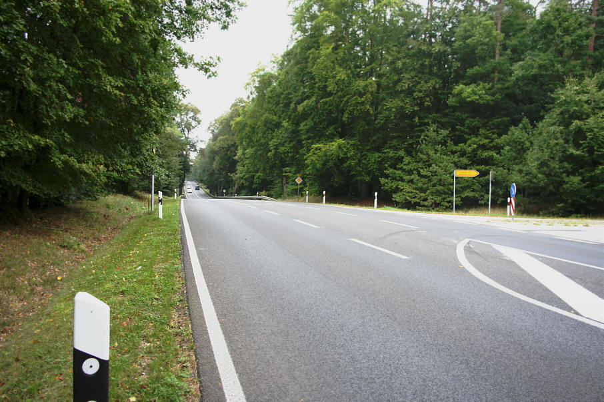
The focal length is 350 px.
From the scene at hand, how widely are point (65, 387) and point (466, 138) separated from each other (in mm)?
31797

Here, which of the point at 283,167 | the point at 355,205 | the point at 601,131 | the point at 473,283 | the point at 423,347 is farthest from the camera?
the point at 283,167

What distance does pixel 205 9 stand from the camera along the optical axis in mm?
11516

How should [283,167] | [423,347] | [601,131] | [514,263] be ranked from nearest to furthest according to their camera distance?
[423,347]
[514,263]
[601,131]
[283,167]

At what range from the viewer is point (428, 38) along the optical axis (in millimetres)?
30016

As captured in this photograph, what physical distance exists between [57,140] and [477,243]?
10051 mm

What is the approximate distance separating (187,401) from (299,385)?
31.6 inches

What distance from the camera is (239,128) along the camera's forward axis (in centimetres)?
4409

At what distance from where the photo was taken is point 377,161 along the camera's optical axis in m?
31.4

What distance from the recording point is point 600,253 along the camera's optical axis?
765 cm

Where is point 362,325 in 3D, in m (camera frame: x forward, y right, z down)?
(3.68, 0.64, 1.31)

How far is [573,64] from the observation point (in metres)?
24.2

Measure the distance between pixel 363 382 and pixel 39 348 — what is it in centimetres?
307

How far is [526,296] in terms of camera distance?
4.58m

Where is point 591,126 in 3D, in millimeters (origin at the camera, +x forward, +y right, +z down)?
(20719, 17253, -4427)

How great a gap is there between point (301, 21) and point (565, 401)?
35.0 m

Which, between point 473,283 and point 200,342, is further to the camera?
point 473,283

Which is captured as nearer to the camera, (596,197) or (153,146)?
(153,146)

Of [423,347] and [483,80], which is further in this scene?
[483,80]

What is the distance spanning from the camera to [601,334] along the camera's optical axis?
345cm

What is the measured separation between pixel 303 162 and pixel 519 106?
2024 centimetres

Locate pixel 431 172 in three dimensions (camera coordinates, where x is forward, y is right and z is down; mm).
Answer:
(27922, 10408, -2274)

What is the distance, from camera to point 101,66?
26.3ft
